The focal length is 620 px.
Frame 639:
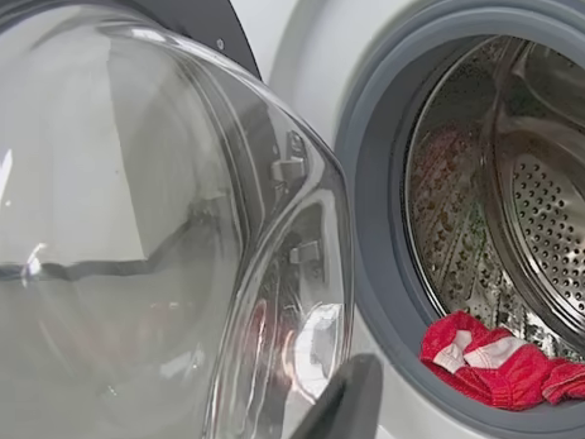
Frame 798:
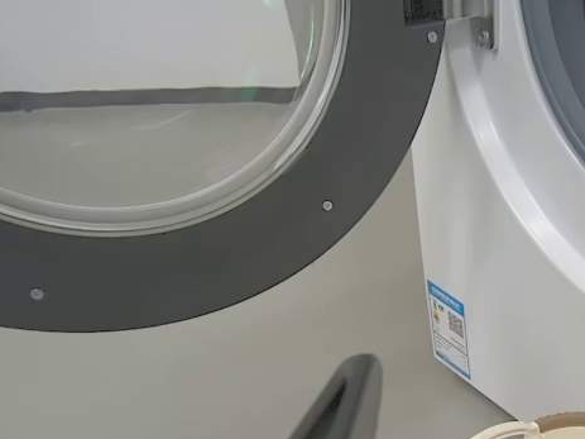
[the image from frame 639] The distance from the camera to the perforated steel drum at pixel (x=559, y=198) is 727 mm.
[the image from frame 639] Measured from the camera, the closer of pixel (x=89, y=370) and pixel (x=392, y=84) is pixel (x=89, y=370).
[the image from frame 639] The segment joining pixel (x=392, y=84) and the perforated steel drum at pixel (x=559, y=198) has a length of 364 mm.
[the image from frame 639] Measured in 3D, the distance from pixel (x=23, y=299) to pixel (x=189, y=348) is 79 mm.
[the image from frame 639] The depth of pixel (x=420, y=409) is 523 mm.
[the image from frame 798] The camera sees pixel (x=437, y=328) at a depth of 673 mm.
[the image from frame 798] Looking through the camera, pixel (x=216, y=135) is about 459 mm away.
